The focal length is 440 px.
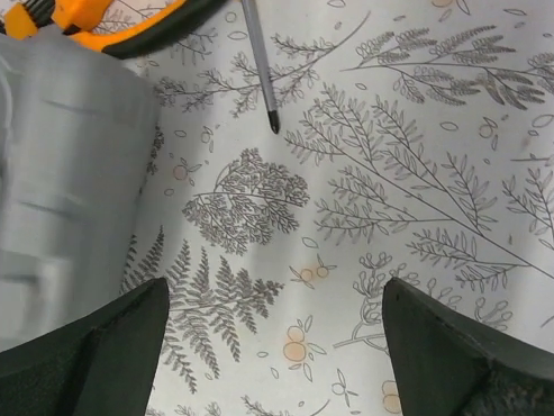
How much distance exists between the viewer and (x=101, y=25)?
0.276m

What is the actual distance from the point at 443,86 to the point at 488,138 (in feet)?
0.107

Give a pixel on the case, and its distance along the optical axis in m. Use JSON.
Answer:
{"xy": [47, 173], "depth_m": 0.194}

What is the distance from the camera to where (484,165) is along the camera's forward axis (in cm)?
20.6

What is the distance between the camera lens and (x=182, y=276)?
0.259 metres

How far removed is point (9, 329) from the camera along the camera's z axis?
0.199 meters

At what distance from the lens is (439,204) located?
0.213m

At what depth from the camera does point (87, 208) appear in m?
0.209

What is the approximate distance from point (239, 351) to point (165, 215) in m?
0.091

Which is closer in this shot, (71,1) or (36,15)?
(71,1)

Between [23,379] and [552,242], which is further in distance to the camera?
[552,242]

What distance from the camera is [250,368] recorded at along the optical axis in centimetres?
24.6

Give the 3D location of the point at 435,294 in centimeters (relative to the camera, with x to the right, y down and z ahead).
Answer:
(7.8, 4.2, 21.4)

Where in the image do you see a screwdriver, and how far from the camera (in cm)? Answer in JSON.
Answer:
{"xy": [255, 50], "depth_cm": 24.0}

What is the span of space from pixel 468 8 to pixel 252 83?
0.111 meters

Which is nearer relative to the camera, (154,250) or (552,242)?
(552,242)

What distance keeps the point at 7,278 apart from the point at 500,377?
20.4cm

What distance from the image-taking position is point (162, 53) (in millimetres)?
262

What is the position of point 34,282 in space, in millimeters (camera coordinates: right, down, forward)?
(-112, 35, 200)
